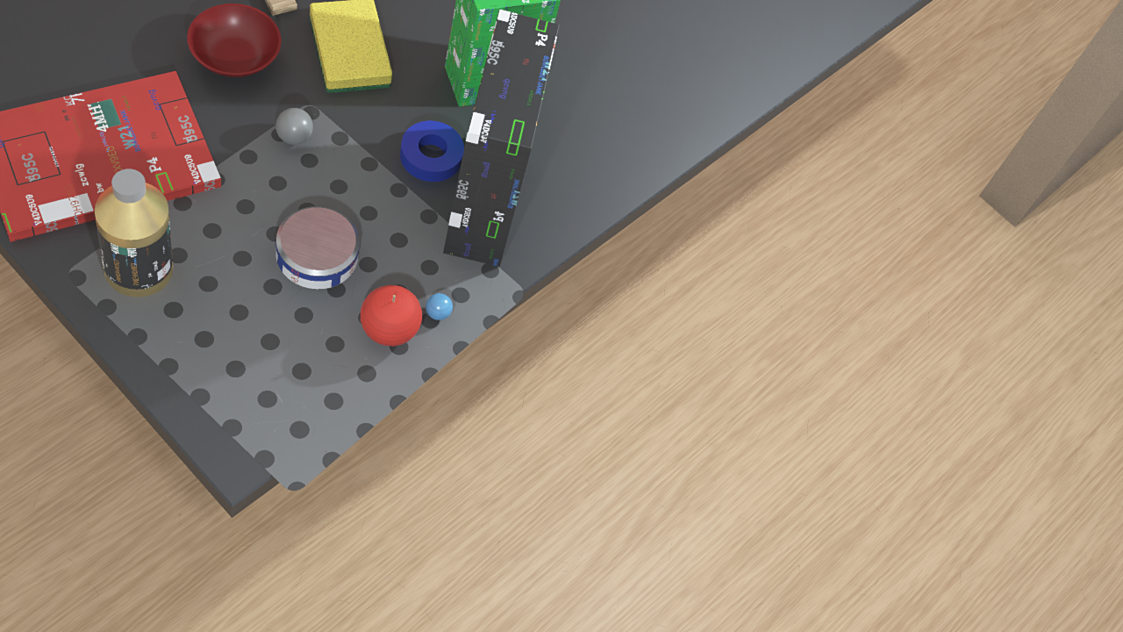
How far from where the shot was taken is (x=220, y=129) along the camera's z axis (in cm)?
164.0

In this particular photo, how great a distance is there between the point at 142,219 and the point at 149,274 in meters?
0.083

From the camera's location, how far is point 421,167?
1.639 metres

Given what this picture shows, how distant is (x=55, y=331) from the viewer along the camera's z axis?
2296 mm

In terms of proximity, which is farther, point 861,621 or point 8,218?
point 861,621

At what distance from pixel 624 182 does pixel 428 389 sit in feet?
2.502

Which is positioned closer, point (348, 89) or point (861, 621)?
point (348, 89)

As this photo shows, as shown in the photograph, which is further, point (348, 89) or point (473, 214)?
point (348, 89)

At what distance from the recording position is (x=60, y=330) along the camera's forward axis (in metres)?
2.299

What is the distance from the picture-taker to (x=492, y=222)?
1546 millimetres

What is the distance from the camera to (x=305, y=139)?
64.18 inches

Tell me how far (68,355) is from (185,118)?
791 millimetres

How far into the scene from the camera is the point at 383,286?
4.989 feet

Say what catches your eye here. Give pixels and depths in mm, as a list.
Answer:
- ball (294, 125): 1615 mm

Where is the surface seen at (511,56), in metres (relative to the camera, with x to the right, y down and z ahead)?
(-0.049, -0.255, 1.484)

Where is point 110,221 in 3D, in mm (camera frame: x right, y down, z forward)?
(-427, -89, 1424)

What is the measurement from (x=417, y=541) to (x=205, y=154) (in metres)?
0.822

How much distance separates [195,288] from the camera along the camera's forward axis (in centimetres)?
153.6
